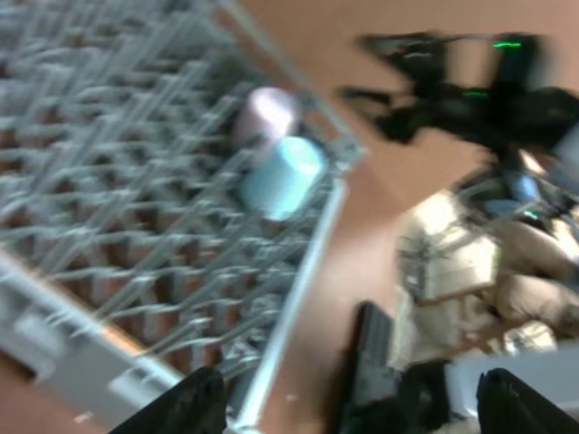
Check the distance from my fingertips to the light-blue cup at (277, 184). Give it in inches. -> 16.5 inches.
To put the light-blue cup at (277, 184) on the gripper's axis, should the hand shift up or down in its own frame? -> Down.
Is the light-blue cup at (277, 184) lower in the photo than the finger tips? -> No.
